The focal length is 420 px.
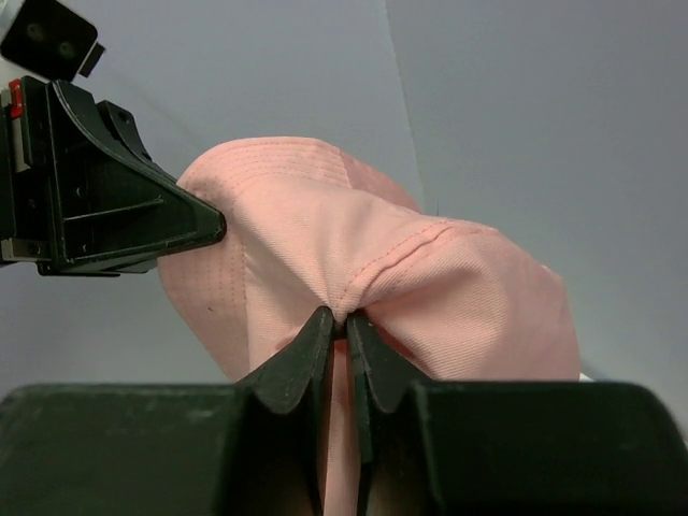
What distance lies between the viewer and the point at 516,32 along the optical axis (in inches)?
17.12

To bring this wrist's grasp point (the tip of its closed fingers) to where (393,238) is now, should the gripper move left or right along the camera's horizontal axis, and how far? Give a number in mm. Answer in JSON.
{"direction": "right", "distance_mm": 20}

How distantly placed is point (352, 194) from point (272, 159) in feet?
0.18

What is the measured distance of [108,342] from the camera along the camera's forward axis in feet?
1.86

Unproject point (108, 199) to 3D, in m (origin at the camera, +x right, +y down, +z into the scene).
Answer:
(-0.118, -0.029, 0.211)

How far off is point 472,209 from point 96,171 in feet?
1.79

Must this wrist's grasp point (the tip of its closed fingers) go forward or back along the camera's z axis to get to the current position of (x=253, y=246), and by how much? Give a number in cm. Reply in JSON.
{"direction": "forward", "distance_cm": 2.7}

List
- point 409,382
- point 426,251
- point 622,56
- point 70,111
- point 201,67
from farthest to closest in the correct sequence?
point 201,67 > point 622,56 > point 70,111 > point 426,251 > point 409,382

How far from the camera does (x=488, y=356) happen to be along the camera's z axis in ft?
0.46

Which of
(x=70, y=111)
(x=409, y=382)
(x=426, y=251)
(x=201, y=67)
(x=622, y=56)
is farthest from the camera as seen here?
(x=201, y=67)

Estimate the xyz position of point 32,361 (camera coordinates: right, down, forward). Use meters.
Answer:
(-0.389, 0.132, 0.527)

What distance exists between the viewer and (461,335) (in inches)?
5.51

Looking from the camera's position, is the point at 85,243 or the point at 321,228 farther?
the point at 85,243

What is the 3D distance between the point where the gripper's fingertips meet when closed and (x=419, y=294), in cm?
3.2

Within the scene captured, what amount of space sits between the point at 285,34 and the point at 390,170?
10.43 inches

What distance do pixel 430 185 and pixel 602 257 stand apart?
0.30m

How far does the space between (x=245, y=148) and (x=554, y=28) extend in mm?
358

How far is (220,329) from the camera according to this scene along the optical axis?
0.22 metres

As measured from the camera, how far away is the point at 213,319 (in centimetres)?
21.9

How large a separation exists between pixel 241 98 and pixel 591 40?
1.249 ft

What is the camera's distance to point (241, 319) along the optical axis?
0.20 m

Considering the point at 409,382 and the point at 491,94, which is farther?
the point at 491,94

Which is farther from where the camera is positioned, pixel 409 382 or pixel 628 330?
pixel 628 330

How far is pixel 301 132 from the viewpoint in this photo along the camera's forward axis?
58.5cm

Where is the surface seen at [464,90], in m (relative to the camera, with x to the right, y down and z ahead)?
(0.157, -0.212, 0.537)

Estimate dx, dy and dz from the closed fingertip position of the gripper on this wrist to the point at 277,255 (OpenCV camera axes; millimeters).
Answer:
(-21, -19, 7)

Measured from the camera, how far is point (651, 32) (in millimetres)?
337
